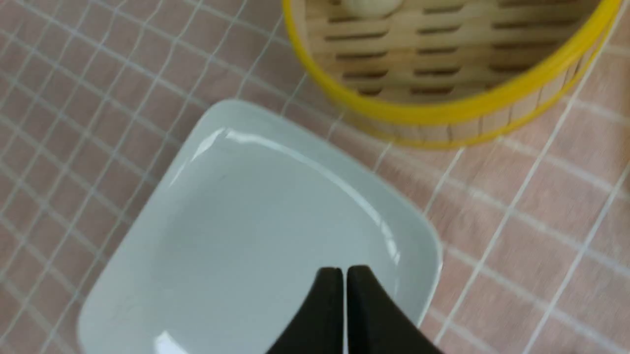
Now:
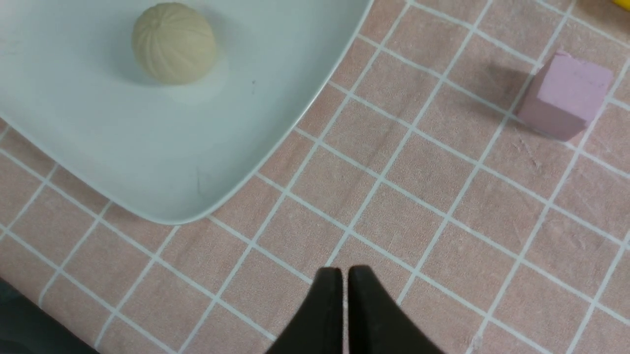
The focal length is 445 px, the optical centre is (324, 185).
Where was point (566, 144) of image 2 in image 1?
out of view
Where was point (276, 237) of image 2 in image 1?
out of view
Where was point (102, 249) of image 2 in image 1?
out of view
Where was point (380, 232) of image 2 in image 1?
out of view
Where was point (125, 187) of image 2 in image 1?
out of view
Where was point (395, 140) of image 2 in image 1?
out of view
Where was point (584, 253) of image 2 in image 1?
out of view
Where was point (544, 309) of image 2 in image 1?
out of view
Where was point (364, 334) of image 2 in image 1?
on the gripper
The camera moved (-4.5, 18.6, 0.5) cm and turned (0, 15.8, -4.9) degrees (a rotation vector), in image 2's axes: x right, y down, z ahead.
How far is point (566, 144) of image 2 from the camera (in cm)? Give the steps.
Same point in image 1: out of view, so can't triangulate
Depth by eye ≈ 28.5 cm
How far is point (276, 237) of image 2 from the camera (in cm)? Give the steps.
Same point in image 1: out of view, so can't triangulate
Depth by eye ≈ 28.4 cm
